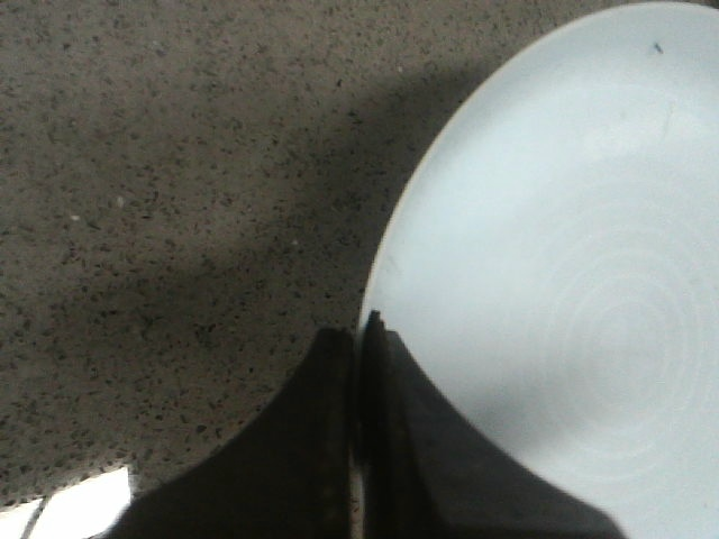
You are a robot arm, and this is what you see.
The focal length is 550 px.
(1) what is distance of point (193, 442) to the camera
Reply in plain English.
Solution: Point (193, 442) is at a depth of 7.6 in.
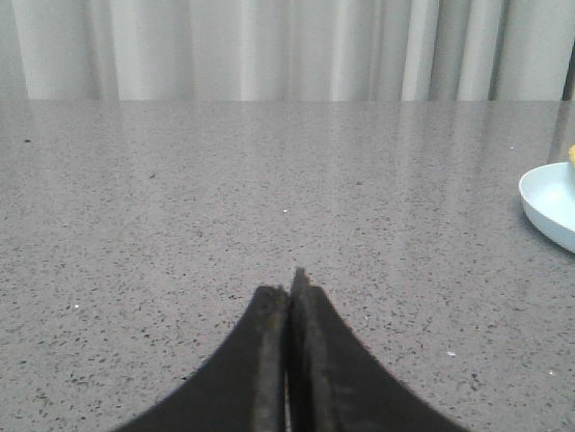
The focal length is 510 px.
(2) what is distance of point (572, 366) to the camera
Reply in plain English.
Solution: Point (572, 366) is at a depth of 9.2 in.
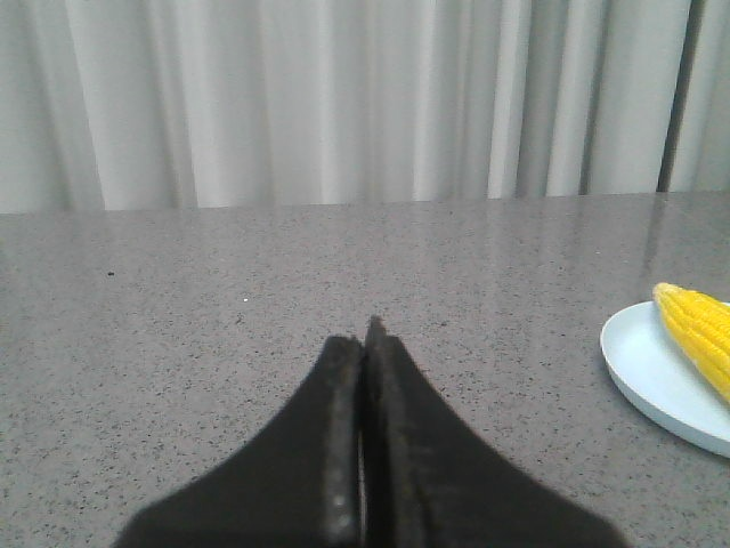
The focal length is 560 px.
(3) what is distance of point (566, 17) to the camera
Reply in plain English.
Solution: Point (566, 17) is at a depth of 28.4 in.
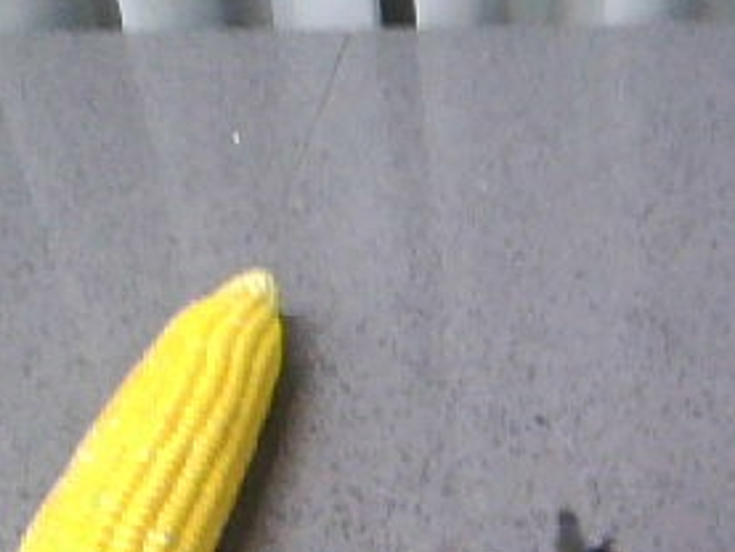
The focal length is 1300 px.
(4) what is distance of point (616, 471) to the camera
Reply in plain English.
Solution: Point (616, 471) is at a depth of 17.0 in.
